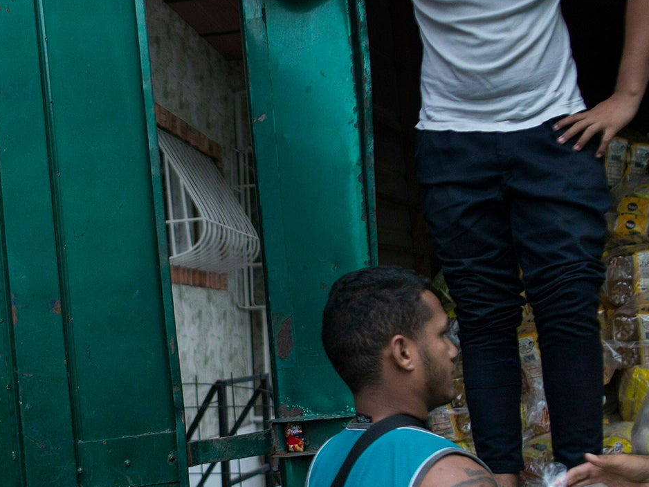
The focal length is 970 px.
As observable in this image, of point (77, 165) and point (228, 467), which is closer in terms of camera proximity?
point (77, 165)

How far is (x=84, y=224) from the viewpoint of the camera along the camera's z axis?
2.36m

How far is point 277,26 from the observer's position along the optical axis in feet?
9.24

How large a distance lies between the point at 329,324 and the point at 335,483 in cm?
34

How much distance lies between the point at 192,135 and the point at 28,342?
13.9 feet

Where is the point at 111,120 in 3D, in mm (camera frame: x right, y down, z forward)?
(-533, -306, 2393)

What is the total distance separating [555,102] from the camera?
8.66ft

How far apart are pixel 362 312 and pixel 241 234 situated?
4.63 metres

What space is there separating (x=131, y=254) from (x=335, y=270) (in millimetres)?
606

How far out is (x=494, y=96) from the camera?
2.67 meters

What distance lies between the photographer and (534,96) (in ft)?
8.67

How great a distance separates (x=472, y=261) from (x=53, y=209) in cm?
111

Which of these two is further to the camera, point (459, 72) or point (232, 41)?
point (232, 41)

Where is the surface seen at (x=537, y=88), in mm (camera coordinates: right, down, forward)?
(557, -407, 2649)

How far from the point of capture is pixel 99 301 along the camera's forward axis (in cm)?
235

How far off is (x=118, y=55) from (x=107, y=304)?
2.05ft

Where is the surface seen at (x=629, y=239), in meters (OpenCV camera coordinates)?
(1.20, -0.02, 4.00)

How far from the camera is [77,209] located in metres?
2.35

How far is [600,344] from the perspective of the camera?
8.33 ft

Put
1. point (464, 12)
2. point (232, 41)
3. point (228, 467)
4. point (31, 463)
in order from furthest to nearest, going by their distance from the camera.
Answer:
point (232, 41), point (228, 467), point (464, 12), point (31, 463)

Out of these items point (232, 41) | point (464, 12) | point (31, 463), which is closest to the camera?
point (31, 463)

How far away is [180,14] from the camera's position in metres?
6.24

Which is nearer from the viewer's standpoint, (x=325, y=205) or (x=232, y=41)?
(x=325, y=205)
